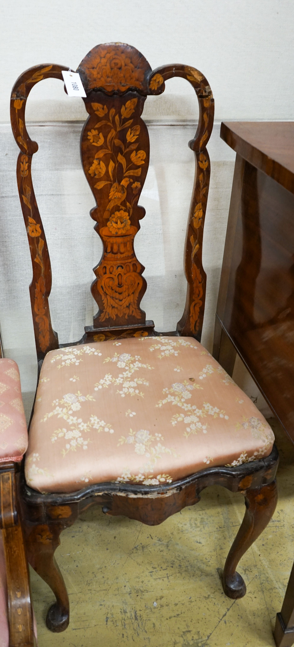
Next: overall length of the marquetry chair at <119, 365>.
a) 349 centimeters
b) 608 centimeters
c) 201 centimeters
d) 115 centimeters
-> d
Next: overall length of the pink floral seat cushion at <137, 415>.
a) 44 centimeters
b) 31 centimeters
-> a
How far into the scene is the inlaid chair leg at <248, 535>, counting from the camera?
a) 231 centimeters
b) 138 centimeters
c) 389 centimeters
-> b
